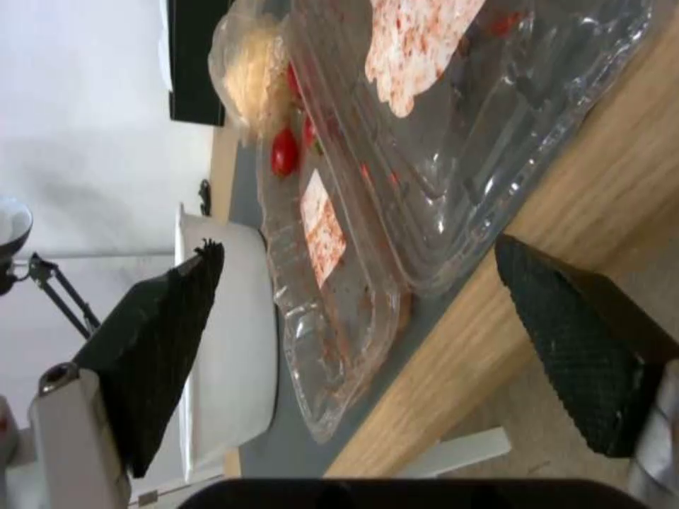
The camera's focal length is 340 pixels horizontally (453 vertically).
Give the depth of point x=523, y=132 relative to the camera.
12.4 centimetres.
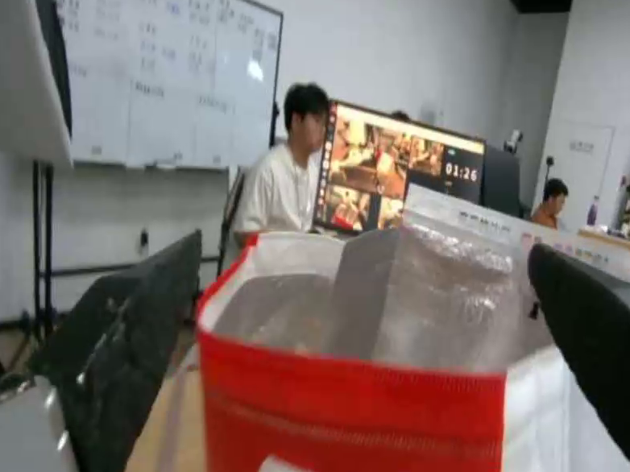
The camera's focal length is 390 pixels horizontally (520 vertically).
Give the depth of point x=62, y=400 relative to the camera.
6.9 centimetres.
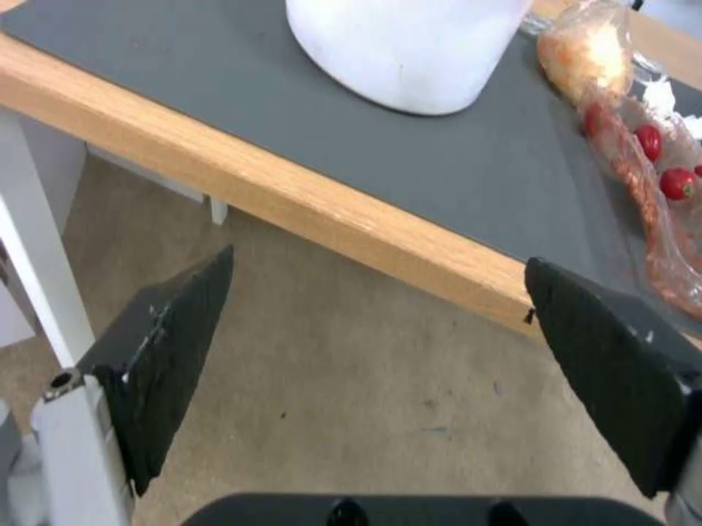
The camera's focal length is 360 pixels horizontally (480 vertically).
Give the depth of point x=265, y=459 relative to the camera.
78.5 centimetres.
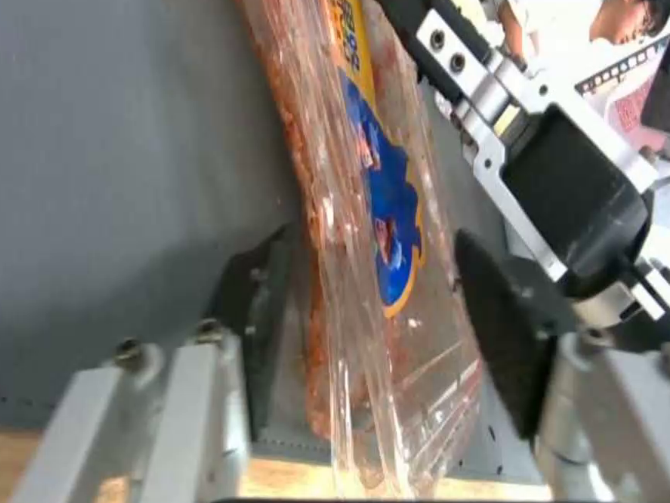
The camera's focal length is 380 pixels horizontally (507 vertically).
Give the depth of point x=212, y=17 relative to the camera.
13.6 centimetres.
